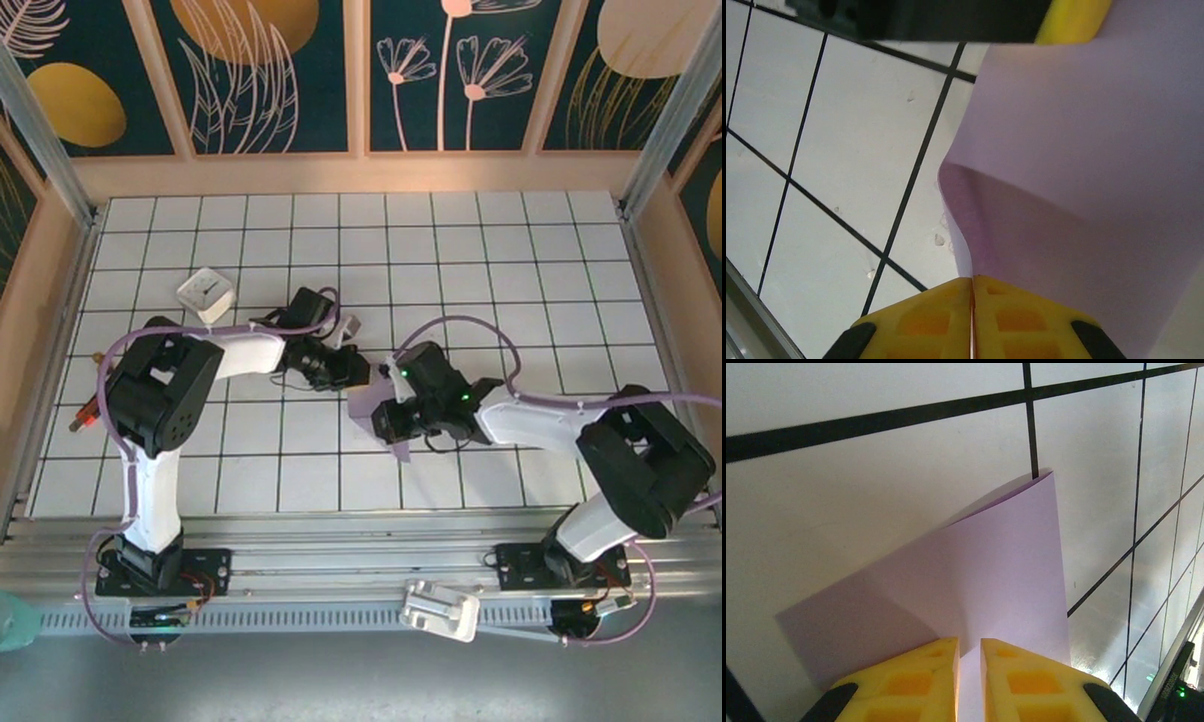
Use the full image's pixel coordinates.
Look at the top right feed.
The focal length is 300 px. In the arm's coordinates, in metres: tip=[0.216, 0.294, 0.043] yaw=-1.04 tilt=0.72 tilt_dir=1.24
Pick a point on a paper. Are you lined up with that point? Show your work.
Paper: pixel (1085, 149)
Going straight down, the gripper lands at: (1010, 268)
Offset right in the picture ≈ 0.031 m
Offset up in the picture ≈ 0.047 m
Picture right, in the arm's axes = (cos(yaw), sin(yaw)) = (cos(-1.04), sin(-1.04)) = (0.506, -0.862)
Picture up, in the arm's axes = (-sin(yaw), cos(yaw)) = (0.862, 0.506)
Move = offset right × picture right + offset up × picture up = 0.031 × (0.506, -0.862) + 0.047 × (0.862, 0.506) = (0.056, -0.003) m
Target = tip + move = (0.216, 0.294) + (0.056, -0.003) = (0.272, 0.291) m
Length of the move = √(0.056² + (-0.003)²) = 0.056 m
Lined up (within 0.02 m)? 0.056 ≥ 0.02, so no
